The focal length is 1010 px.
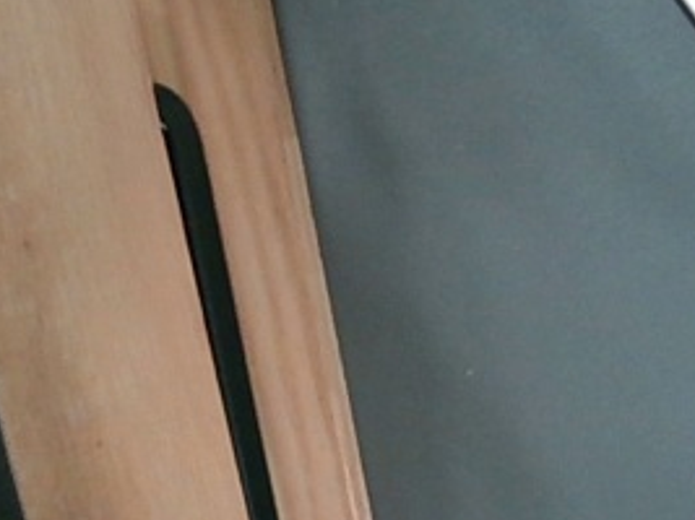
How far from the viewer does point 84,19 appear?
0.217 m

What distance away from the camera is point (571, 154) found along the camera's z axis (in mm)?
358

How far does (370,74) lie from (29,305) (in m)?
0.220

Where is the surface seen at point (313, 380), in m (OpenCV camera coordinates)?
(-0.013, 0.047, 0.394)

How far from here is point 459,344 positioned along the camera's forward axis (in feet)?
1.290

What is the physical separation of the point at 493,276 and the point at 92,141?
202 mm

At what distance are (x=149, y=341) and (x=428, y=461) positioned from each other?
218mm

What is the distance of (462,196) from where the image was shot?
0.379 metres

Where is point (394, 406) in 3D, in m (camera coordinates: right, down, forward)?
(0.019, 0.060, 0.412)

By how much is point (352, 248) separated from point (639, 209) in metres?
0.114

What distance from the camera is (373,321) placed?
0.407m

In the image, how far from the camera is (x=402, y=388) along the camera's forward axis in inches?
16.07

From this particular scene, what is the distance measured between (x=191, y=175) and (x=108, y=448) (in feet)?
0.343

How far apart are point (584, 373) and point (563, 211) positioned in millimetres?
62

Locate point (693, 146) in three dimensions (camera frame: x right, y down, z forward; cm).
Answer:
(11.8, -3.9, 34.0)

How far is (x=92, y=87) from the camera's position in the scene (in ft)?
0.709

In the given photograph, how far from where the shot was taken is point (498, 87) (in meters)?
0.363

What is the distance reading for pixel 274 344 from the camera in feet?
1.203
